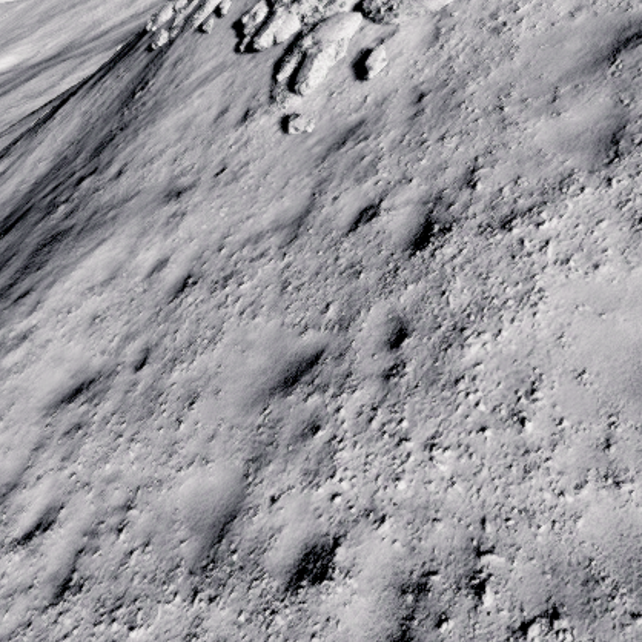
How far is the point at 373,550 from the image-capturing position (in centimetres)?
459

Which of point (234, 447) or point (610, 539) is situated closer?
point (610, 539)

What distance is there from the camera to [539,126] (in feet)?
19.0

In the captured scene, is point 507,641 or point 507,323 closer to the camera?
point 507,641

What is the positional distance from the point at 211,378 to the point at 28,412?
12.5ft

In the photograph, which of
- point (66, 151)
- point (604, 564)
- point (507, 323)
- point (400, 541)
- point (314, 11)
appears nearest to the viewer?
point (604, 564)

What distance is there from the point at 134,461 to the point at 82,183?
9.58 metres

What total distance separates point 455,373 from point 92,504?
4862 millimetres

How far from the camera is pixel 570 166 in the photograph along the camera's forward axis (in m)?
5.31

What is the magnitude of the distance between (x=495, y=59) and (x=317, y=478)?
20.4ft

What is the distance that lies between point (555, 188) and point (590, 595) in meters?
3.75

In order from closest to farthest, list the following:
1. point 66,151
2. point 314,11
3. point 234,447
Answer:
point 234,447 < point 314,11 < point 66,151

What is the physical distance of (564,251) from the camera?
491cm

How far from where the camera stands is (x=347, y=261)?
6.41 meters

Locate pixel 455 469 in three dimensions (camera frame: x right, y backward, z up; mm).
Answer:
(1175, -4557, -1267)

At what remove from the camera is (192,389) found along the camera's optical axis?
6696 millimetres

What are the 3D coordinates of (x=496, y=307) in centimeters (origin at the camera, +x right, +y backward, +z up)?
(177, -501, 16)

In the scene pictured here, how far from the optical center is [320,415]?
5.50m

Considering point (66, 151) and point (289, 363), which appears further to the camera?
point (66, 151)

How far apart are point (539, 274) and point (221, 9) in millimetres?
12677

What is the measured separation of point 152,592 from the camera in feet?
17.9

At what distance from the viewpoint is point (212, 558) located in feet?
17.5

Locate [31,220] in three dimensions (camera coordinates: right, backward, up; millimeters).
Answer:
(-8517, -13997, 2998)
